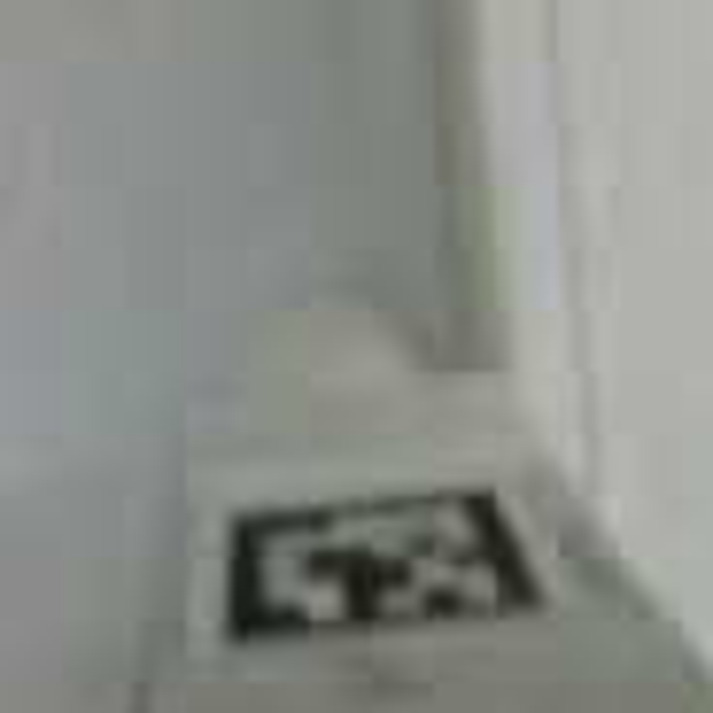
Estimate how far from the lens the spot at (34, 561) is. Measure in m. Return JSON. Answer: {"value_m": 0.142}
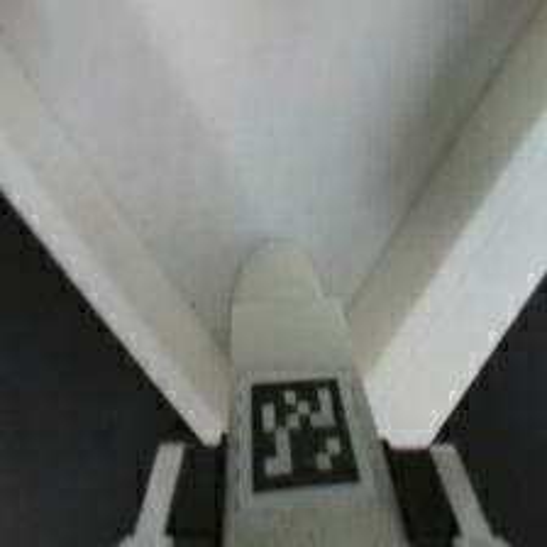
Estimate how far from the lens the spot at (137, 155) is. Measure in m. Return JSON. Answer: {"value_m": 0.121}
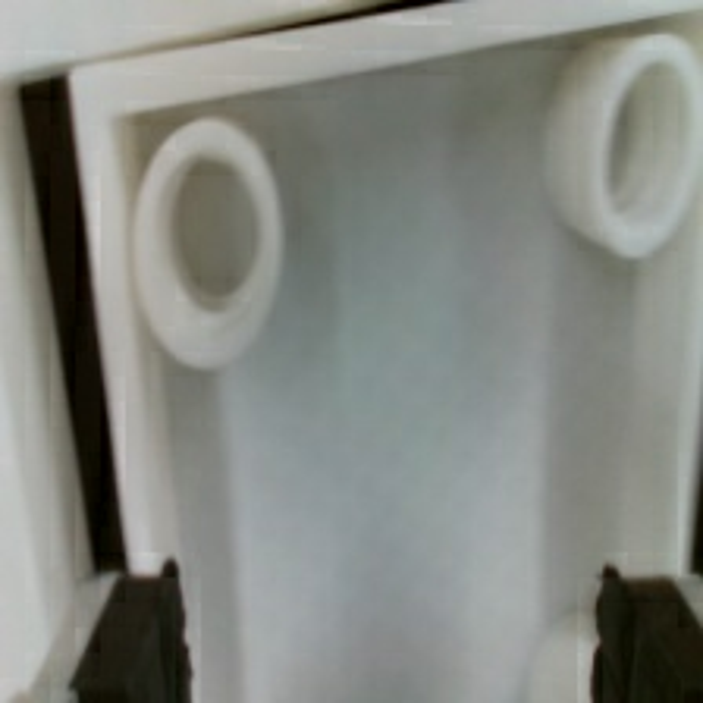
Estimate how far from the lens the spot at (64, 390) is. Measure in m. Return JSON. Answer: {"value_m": 0.141}
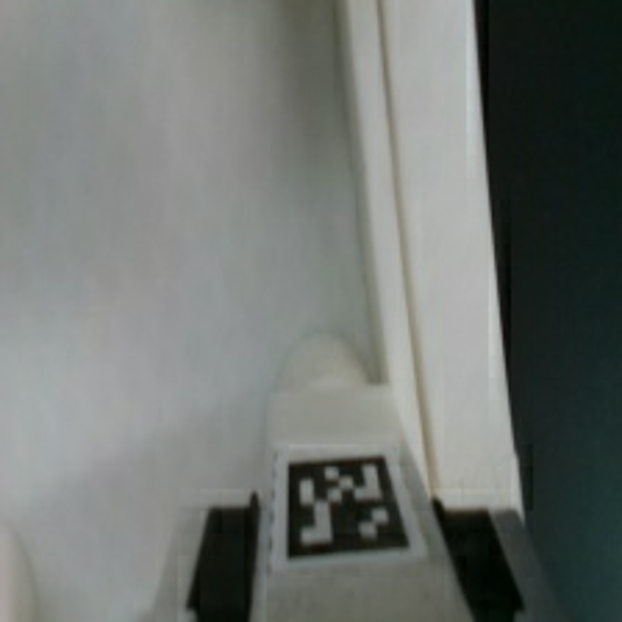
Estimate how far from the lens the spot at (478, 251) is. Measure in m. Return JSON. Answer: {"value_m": 0.109}
